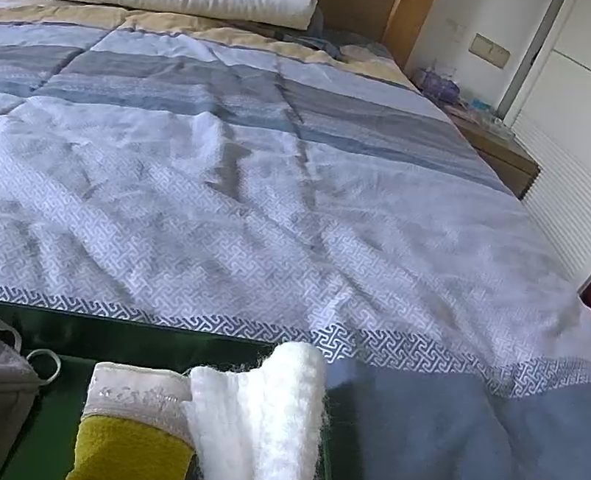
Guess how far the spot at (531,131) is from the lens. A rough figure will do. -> 151cm.
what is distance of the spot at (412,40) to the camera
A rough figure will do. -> 142cm.
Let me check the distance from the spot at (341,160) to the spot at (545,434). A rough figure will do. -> 34cm.
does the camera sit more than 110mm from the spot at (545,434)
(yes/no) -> Yes.
